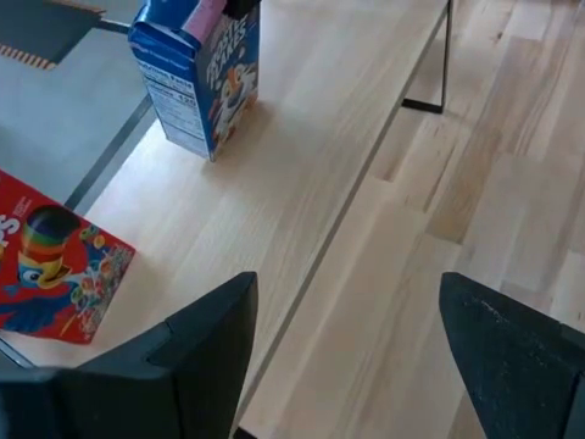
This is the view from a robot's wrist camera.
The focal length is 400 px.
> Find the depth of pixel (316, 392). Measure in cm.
35.8 cm
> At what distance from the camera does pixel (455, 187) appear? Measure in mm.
406 mm
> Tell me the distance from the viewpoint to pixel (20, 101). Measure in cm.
225.1 cm
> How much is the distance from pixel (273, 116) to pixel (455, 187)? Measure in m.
0.212 m
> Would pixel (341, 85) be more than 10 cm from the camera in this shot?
Yes
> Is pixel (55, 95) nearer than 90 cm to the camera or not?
No
